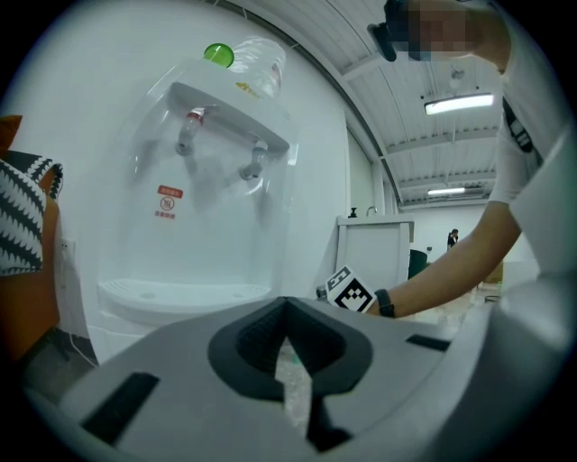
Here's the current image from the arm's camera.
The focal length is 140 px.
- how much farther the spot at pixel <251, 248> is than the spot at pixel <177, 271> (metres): 0.082
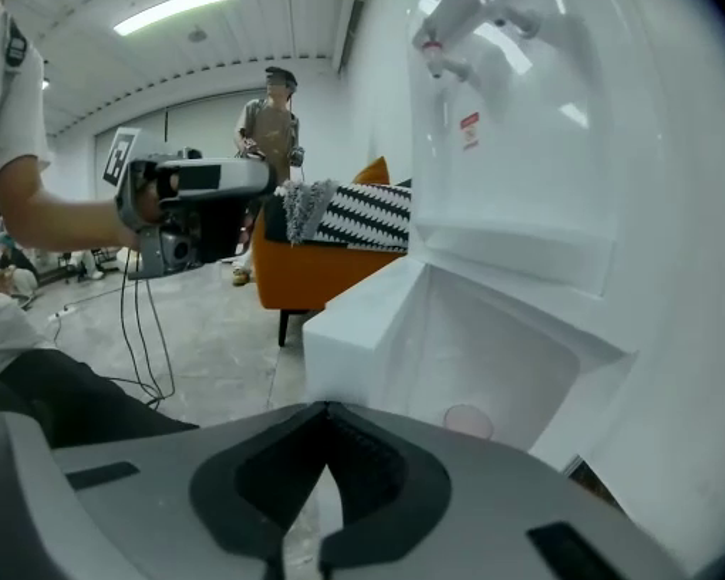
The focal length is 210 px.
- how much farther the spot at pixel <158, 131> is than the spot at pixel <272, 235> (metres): 1.457
